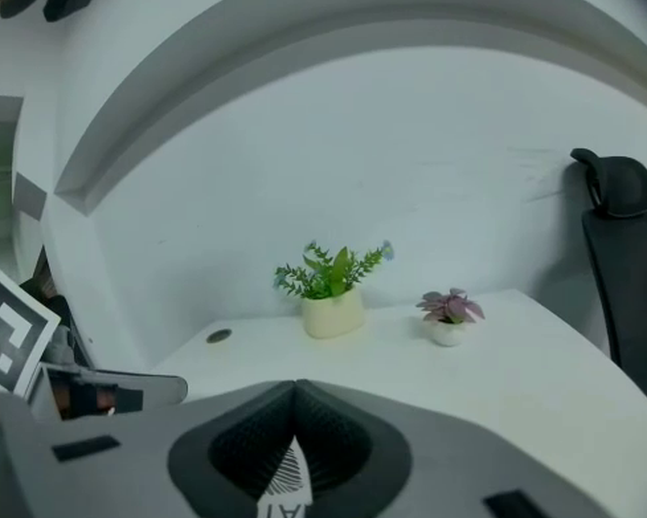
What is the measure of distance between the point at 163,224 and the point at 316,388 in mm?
669

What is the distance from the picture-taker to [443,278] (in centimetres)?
42.3

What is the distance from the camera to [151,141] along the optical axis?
45.1 centimetres

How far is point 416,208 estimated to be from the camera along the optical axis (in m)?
0.406

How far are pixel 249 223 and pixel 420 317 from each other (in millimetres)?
430

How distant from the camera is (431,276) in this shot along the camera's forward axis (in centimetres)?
42.7

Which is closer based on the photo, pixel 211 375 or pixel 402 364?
pixel 402 364

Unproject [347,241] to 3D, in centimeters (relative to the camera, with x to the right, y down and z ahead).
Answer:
(5.2, -3.8, 44.1)

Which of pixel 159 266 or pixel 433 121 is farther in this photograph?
pixel 159 266

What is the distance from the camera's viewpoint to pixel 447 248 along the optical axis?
41.1cm

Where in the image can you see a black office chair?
(625, 277)

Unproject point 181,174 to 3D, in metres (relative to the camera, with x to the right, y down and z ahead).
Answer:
(-0.388, -0.251, 0.462)

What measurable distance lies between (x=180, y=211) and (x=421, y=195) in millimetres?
616

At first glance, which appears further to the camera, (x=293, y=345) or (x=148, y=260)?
(x=148, y=260)

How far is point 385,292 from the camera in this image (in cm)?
44.5

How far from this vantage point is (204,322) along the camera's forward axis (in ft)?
1.806

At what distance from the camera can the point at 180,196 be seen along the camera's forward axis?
47.6 cm

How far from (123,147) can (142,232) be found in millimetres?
340
